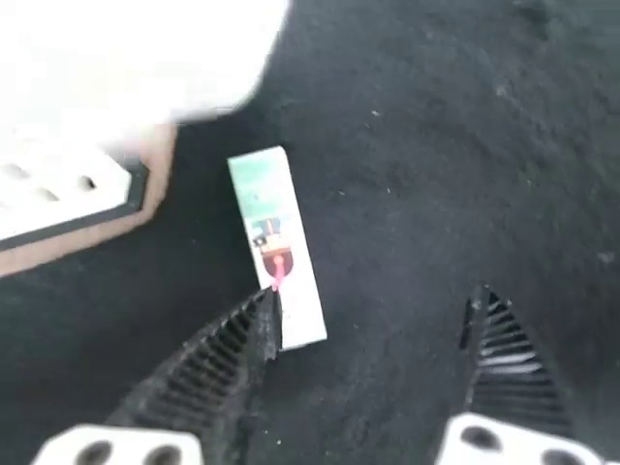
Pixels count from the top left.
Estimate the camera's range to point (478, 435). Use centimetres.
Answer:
7.5 cm
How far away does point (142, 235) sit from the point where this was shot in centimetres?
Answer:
13.4 cm
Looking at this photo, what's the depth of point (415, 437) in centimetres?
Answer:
17.2 cm
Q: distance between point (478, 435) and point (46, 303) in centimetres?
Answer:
12.2 cm
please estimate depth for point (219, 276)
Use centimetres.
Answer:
14.2 cm
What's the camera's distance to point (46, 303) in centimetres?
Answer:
13.2 cm
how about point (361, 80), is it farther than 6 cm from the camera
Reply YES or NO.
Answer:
YES
